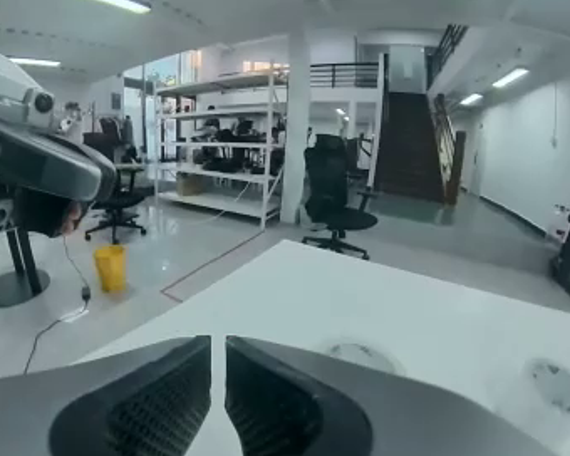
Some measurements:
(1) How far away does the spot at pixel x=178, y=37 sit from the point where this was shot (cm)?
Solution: From the viewpoint of this photo, the spot at pixel x=178, y=37 is 301.4 centimetres away.
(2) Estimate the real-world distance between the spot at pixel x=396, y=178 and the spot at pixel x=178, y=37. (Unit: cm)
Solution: Taking depth into account, the spot at pixel x=396, y=178 and the spot at pixel x=178, y=37 are 462.9 centimetres apart.
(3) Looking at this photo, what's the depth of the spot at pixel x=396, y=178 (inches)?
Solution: In this image, the depth of the spot at pixel x=396, y=178 is roughly 195.1 inches.
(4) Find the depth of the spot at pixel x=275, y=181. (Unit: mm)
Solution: Measured from the camera, the spot at pixel x=275, y=181 is 3154 millimetres away.
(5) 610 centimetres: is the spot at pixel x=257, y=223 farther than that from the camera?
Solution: No.
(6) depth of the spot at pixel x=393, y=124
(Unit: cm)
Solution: The z-distance from the camera to the spot at pixel x=393, y=124 is 494.4 centimetres.
